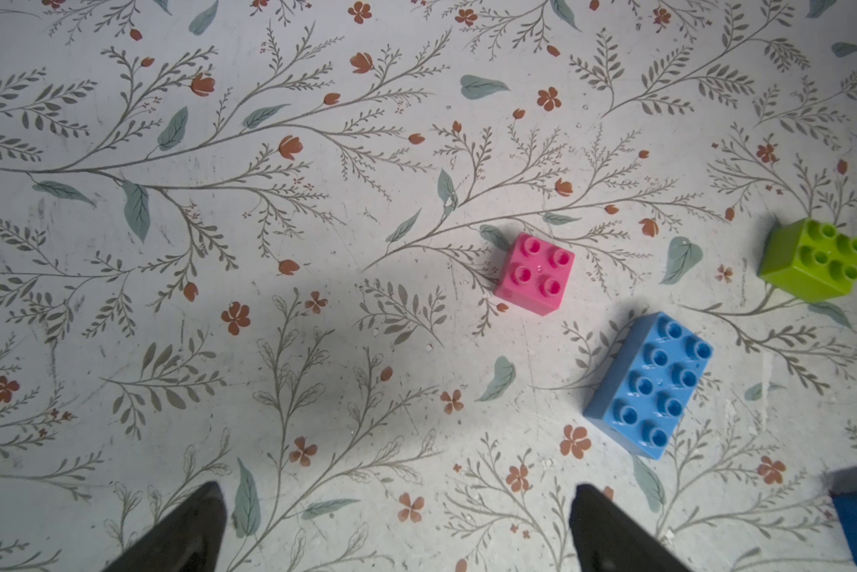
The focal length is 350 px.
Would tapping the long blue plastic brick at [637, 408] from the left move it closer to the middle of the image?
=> no
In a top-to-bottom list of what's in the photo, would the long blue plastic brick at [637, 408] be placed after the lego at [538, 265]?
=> yes
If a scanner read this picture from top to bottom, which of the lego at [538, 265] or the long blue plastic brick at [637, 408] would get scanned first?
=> the lego
